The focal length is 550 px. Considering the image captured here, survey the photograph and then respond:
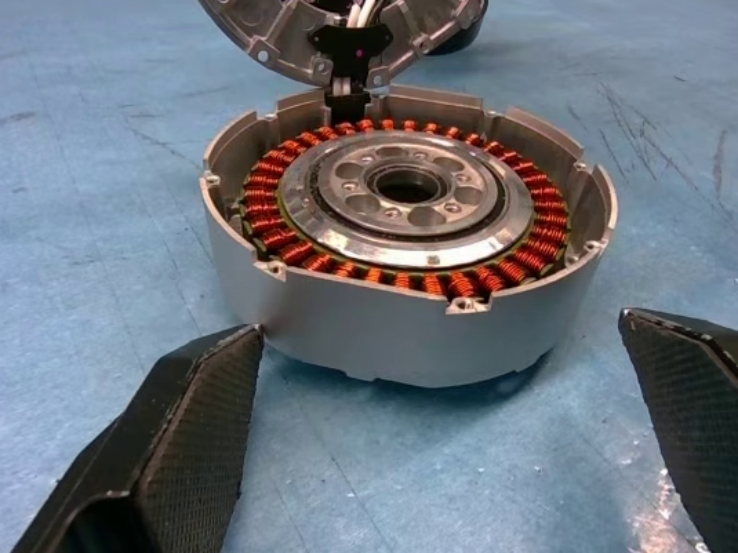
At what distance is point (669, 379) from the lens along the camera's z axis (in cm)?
8.5

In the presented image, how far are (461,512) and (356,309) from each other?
0.042 meters

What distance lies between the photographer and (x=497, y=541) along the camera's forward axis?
9.6 cm

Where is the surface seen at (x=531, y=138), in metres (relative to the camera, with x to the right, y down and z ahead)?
(0.045, -0.038, 0.145)

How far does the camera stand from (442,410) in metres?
0.116

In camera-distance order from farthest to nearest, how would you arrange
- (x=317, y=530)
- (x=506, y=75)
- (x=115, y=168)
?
(x=506, y=75) > (x=115, y=168) > (x=317, y=530)

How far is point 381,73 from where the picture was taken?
0.500 feet

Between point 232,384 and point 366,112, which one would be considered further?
point 366,112

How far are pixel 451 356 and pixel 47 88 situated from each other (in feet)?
0.687

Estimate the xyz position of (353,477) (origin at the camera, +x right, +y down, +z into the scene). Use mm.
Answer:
(-3, 38, 103)

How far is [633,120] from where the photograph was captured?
0.768ft

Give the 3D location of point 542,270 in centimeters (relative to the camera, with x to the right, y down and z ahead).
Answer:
(3.7, -0.1, 11.3)

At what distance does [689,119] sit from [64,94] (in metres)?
0.272

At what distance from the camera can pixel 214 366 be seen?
0.085 m

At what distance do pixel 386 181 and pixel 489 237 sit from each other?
0.031 meters

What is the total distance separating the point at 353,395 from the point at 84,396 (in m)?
0.056

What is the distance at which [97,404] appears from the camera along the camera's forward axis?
112mm

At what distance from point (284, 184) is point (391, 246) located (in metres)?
0.033

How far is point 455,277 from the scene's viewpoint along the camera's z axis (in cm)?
10.9

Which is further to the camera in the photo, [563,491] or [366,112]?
[366,112]

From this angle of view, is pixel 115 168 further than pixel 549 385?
Yes

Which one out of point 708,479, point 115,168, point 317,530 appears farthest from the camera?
point 115,168

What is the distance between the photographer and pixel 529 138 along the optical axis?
146 mm
